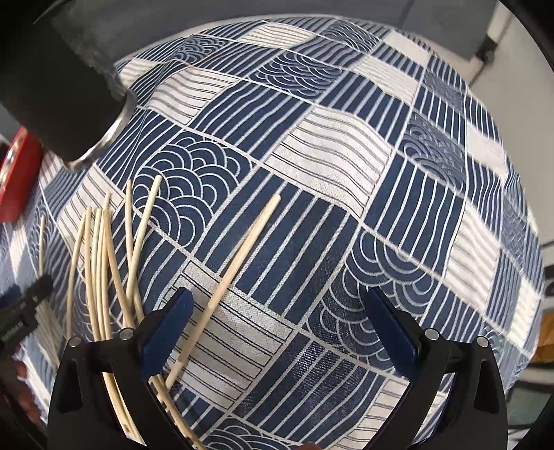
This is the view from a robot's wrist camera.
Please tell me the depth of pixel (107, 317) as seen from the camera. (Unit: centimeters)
Looks like 10.6 cm.
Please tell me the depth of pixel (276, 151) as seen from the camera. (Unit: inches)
Maybe 5.3 in.
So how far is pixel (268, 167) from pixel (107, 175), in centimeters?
About 13.9 cm.
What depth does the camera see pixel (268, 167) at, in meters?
Looks like 0.133 m.
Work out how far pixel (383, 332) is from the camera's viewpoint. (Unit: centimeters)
That's 8.3 cm.
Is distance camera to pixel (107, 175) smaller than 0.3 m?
Yes
